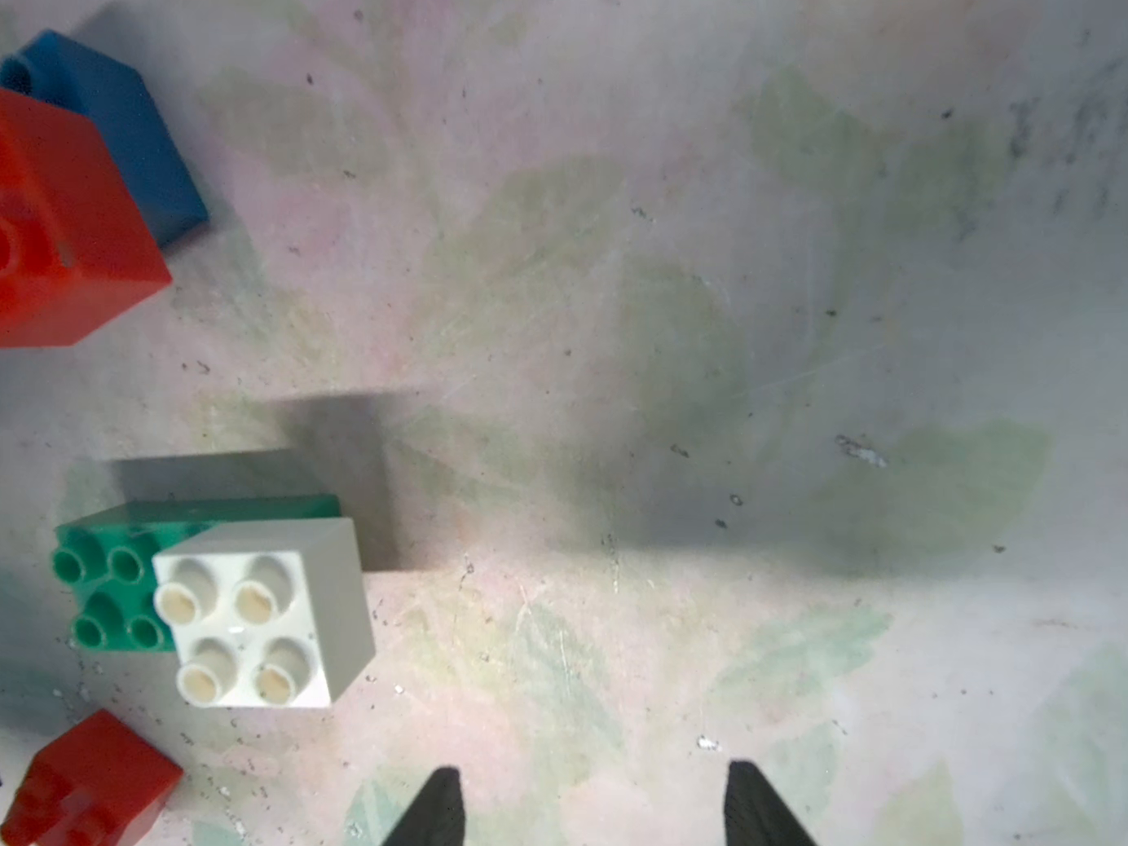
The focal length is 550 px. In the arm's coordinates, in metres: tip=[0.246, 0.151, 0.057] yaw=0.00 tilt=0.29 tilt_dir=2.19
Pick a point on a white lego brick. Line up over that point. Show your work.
White lego brick: at (261, 600)
Going straight down, the gripper lands at: (611, 638)
Error right in the picture: about -0.063 m
Error up in the picture: about 0.023 m
Picture right, in the arm's axes = (cos(yaw), sin(yaw)) = (cos(0.00), sin(0.00)) = (1.000, 0.000)
Picture up, in the arm's axes = (-sin(yaw), cos(yaw)) = (0.000, 1.000)
Move = error right * picture right + error up * picture up = -0.063 * (1.000, 0.000) + 0.023 * (0.000, 1.000) = (-0.063, 0.023) m
New position = tip + move = (0.246, 0.151) + (-0.063, 0.023) = (0.183, 0.174) m
Length of the move = sqrt((-0.063)^2 + 0.023^2) = 0.067 m
Lined up before moving (within 0.02 m)? 0.067 >= 0.02, so no
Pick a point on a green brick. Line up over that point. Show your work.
Green brick: at (109, 542)
Going straight down, the gripper lands at: (611, 638)
Error right in the picture: about -0.117 m
Error up in the picture: about 0.024 m
Picture right, in the arm's axes = (cos(yaw), sin(yaw)) = (cos(0.00), sin(0.00)) = (1.000, 0.000)
Picture up, in the arm's axes = (-sin(yaw), cos(yaw)) = (0.000, 1.000)
Move = error right * picture right + error up * picture up = -0.117 * (1.000, 0.000) + 0.024 * (0.000, 1.000) = (-0.117, 0.024) m
New position = tip + move = (0.246, 0.151) + (-0.117, 0.024) = (0.129, 0.175) m
Length of the move = sqrt((-0.117)^2 + 0.024^2) = 0.119 m
Lined up before moving (within 0.02 m)? 0.119 >= 0.02, so no
